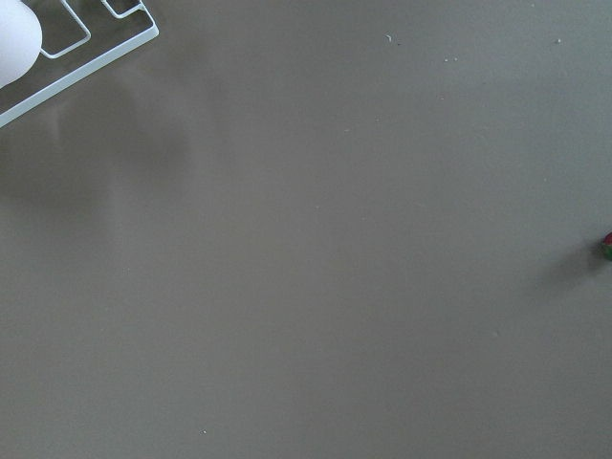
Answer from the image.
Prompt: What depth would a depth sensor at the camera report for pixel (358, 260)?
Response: 41.3 cm

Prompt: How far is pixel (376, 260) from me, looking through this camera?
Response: 41.4 cm

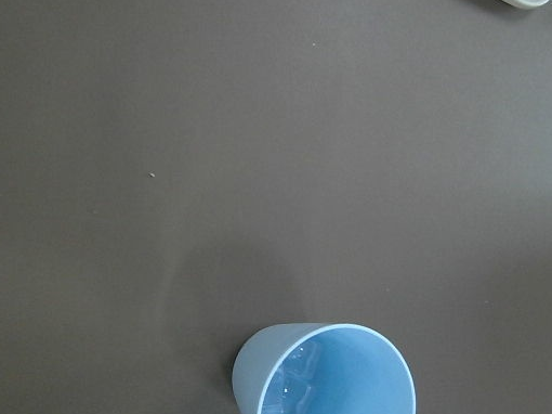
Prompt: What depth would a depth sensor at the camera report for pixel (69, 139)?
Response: 27.1 cm

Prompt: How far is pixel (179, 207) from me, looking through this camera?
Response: 28.6 cm

